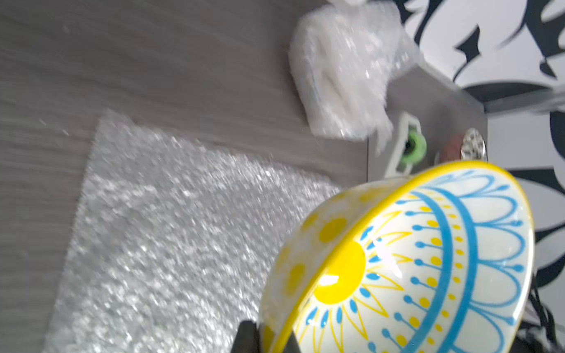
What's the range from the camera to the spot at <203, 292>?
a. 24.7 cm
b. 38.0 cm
a. 24.7 cm
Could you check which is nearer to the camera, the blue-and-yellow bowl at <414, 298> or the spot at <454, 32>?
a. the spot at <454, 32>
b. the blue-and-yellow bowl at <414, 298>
b. the blue-and-yellow bowl at <414, 298>
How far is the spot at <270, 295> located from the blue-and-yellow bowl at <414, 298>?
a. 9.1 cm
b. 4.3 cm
a. 9.1 cm
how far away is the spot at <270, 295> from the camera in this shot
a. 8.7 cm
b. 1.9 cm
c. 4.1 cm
a. 8.7 cm
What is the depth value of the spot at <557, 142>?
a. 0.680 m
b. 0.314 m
a. 0.680 m
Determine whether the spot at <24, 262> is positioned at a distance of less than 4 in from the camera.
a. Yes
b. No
b. No
